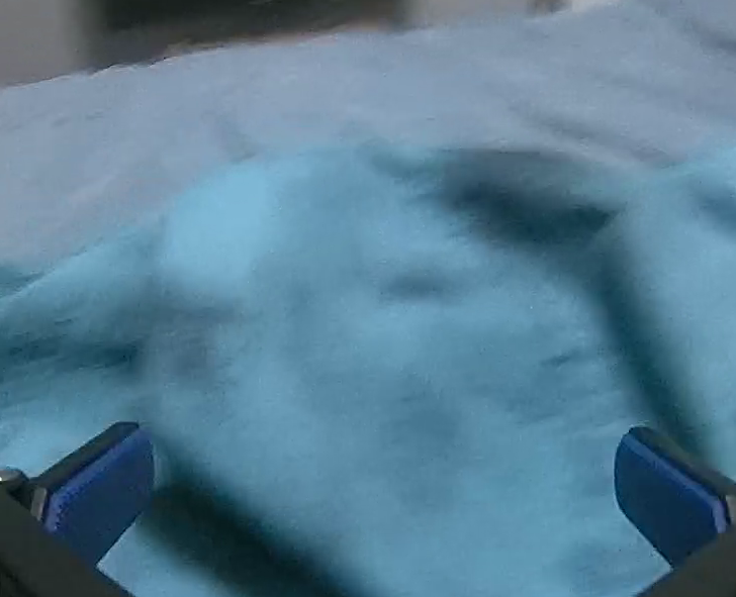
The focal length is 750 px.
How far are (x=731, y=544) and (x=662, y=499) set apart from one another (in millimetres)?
38

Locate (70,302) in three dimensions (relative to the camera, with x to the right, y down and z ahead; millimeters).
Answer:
(-95, 2, 229)

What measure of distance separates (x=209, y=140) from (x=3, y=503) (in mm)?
514

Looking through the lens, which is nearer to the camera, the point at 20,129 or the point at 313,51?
the point at 20,129

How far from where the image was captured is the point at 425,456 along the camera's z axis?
193 millimetres

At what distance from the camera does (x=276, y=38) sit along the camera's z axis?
1682 mm

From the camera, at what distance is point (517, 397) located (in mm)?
214

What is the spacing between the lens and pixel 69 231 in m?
0.44

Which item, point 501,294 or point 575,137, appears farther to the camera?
point 575,137

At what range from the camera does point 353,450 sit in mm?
186

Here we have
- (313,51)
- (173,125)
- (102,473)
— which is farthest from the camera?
(313,51)

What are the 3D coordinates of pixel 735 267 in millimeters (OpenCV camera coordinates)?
(119, -9, 224)

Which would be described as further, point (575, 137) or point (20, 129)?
point (20, 129)

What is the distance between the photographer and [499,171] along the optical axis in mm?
267

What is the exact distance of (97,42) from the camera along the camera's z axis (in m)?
1.76

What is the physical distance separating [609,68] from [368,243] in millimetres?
547

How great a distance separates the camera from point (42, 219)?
0.46 meters

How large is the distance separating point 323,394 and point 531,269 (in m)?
0.09

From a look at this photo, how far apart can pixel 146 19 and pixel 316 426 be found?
5.419ft

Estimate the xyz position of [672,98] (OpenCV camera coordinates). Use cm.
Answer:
(26.7, -17.3, 60.5)

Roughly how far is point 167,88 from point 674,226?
63.8cm

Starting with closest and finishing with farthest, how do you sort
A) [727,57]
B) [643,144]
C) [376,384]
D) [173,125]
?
1. [376,384]
2. [643,144]
3. [173,125]
4. [727,57]

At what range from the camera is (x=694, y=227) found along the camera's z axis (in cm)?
23.7
